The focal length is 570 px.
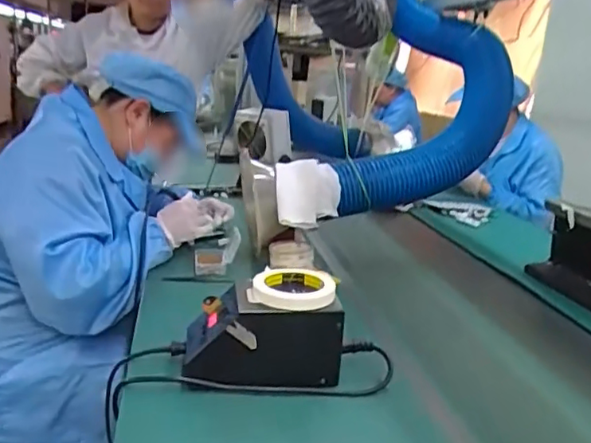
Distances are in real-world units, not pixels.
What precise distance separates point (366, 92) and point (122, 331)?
1577 millimetres

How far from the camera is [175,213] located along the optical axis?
114.6 cm

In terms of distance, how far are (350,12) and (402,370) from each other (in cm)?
49.3

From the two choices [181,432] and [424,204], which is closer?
[181,432]

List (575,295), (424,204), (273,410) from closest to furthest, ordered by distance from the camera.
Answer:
1. (273,410)
2. (575,295)
3. (424,204)

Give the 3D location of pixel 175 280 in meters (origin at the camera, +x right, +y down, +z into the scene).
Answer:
(-0.218, 0.107, 1.041)

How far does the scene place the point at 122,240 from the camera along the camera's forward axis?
1137mm

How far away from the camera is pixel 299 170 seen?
1138 mm

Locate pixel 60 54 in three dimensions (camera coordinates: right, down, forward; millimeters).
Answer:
(-869, -616, 2109)

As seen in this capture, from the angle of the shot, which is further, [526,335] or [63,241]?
[526,335]

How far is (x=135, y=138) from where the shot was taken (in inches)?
52.03

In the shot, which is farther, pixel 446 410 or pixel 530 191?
pixel 530 191

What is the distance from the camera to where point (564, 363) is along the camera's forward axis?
1.12 meters

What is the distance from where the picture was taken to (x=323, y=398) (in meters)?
0.69

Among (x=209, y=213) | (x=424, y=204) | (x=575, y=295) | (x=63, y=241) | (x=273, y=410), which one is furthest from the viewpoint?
(x=424, y=204)

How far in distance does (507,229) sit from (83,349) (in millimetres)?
1184

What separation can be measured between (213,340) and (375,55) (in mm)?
1576

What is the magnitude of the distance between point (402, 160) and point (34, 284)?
0.75 metres

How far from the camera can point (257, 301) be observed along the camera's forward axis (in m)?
0.70

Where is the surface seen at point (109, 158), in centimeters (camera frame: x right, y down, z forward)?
(-39.4, -13.4, 121.0)

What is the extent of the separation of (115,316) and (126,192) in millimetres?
299

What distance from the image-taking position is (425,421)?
0.70 meters

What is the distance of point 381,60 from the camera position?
2.07 metres
